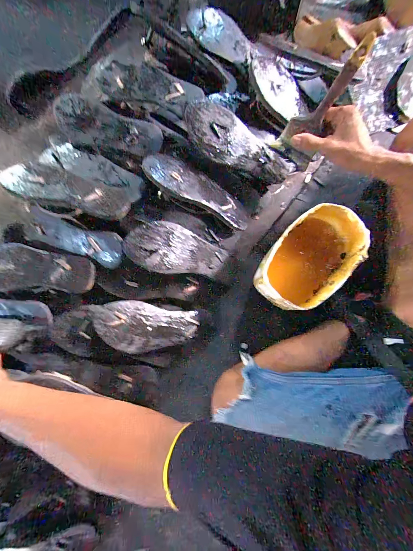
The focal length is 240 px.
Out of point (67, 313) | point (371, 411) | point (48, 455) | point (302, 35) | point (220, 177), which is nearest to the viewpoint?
point (48, 455)

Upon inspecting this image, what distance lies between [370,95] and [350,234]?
354mm

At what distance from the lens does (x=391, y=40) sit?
0.51 meters

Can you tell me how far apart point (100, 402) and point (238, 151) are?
497 millimetres

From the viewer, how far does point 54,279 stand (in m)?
0.45

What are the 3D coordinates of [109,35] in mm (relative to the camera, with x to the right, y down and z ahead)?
(-224, -552, 528)

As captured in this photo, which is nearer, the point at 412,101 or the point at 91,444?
the point at 91,444

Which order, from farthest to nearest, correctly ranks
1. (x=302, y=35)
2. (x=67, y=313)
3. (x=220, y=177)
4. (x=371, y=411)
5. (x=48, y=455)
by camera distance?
(x=302, y=35), (x=220, y=177), (x=67, y=313), (x=371, y=411), (x=48, y=455)

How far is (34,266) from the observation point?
451 millimetres

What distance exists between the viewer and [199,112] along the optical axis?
1.472 ft

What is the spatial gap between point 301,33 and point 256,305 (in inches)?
27.25

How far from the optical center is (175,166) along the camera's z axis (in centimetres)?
46.8

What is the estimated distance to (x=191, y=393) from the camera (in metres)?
0.46

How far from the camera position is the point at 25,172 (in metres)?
0.43

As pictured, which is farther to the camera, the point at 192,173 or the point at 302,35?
the point at 302,35

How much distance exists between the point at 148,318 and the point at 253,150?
15.99 inches

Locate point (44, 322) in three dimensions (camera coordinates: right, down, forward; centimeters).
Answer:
(-31.2, 9.1, 44.4)

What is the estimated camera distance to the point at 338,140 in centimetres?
39.2

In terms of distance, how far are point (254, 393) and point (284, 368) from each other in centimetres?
8.0

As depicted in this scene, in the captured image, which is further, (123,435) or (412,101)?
(412,101)

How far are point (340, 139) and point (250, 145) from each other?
17.0 cm

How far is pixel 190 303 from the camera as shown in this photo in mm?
518

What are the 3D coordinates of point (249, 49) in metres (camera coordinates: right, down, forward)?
(0.102, -0.544, 0.566)
